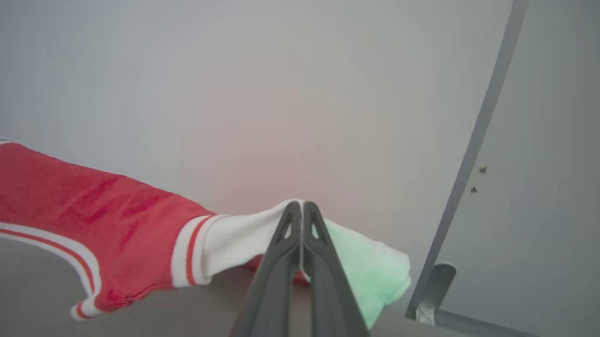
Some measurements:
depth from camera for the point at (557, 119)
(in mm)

318

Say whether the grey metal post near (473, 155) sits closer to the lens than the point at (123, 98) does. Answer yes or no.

Yes.

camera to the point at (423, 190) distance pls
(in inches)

13.5

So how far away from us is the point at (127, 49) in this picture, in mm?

425

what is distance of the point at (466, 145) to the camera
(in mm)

346

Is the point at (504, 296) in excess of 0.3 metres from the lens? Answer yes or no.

Yes.

